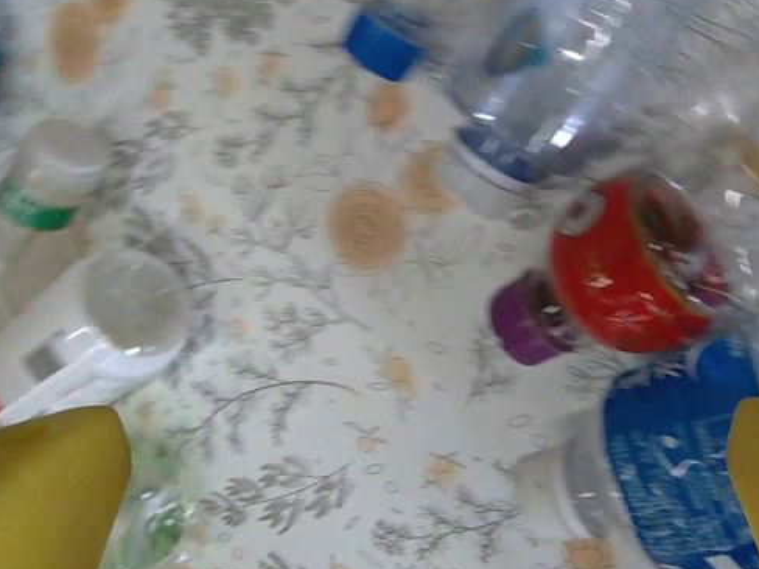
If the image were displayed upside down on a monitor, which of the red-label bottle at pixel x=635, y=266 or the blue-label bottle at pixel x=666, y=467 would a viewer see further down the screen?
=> The red-label bottle
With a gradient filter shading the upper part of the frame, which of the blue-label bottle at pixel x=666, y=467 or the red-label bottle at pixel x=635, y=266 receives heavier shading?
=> The red-label bottle
